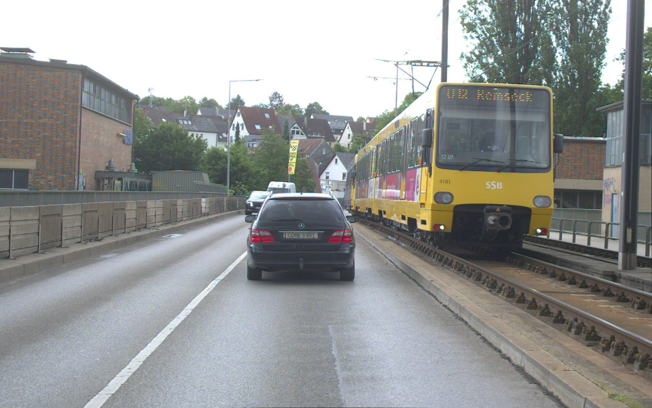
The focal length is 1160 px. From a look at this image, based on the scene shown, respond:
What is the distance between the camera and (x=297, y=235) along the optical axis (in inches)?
705

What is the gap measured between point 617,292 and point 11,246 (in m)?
9.93

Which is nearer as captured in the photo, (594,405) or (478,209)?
(594,405)

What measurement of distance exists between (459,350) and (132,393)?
3714 mm

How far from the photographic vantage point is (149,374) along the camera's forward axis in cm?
973

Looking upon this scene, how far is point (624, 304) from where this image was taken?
15971 mm

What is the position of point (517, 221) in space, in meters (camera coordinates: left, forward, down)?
(-3.79, 22.78, 0.42)

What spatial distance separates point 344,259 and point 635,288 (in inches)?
180

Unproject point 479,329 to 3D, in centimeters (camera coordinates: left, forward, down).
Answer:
(-172, 1286, 143)

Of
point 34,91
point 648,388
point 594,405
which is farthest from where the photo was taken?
point 34,91

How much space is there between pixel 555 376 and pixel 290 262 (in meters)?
9.34

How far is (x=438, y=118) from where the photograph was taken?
24426mm

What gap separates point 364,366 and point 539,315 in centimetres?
437

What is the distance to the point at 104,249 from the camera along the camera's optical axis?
2565 centimetres

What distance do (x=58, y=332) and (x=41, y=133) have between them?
6193 centimetres

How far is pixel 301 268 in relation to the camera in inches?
706

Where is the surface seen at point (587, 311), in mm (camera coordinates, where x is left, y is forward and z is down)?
(-3358, 14837, 1410)

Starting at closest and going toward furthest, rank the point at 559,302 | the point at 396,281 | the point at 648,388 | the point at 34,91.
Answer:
the point at 648,388 < the point at 559,302 < the point at 396,281 < the point at 34,91

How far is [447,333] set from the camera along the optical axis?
12.6 m

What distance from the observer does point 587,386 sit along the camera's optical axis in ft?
27.2

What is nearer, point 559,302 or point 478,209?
point 559,302

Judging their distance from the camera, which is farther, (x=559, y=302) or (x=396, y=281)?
(x=396, y=281)

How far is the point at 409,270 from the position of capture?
22589mm
